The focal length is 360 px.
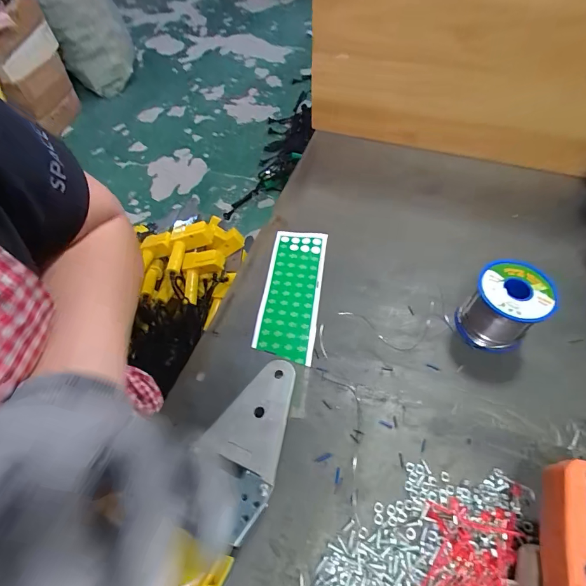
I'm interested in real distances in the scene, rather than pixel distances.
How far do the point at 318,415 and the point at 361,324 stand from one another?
106 mm

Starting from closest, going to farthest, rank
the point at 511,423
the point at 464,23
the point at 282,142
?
the point at 511,423, the point at 464,23, the point at 282,142

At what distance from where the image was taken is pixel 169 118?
2.356 m

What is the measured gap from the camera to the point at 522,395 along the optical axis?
33.2cm

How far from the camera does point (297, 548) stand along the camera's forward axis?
0.270m

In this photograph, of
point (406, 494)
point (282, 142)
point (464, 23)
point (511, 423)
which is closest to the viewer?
point (406, 494)

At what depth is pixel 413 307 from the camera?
0.391m

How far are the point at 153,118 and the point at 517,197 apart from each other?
7.915ft

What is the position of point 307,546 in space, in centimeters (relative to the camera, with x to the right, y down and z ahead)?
(1.1, 18.9, 27.0)

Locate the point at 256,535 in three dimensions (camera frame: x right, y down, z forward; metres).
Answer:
(-0.028, 0.184, 0.277)

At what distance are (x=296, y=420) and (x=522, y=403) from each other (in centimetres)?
20.4

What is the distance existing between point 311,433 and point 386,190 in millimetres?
355

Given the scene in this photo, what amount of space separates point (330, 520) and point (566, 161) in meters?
0.580

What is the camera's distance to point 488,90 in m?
0.469

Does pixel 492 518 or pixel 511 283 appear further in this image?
pixel 511 283

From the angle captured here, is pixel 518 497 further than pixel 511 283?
No

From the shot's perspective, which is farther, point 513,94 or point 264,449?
point 513,94

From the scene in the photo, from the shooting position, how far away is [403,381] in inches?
13.48

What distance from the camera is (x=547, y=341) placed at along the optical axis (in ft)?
1.185

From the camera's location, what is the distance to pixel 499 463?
30.0cm

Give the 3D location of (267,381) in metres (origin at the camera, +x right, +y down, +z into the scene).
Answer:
(-0.022, 0.077, 0.317)

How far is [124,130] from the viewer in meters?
2.217

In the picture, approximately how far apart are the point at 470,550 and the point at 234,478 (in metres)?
0.177
